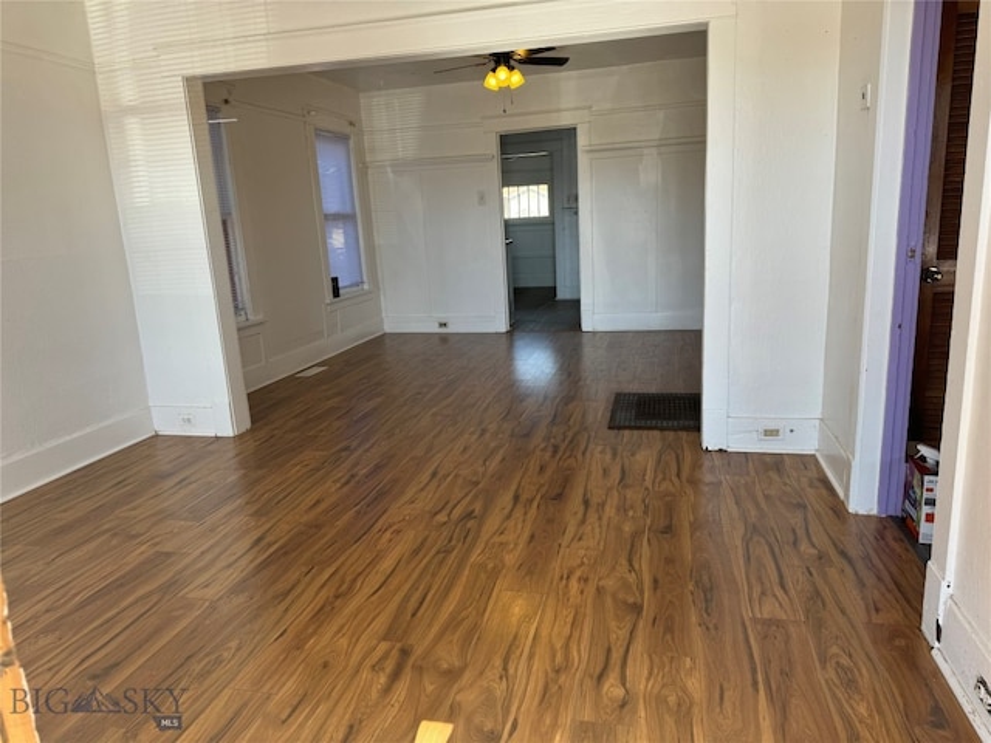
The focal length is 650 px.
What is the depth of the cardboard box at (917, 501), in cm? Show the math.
Endpoints: (924, 462), (917, 543)
Real size ≈ 30.8 cm
Apparent size = √((924 − 917)² + (543 − 462)²) = 81 px
Depth = focal length × real size ÷ apparent size = 650 × 30.8 ÷ 81 = 247.2 cm
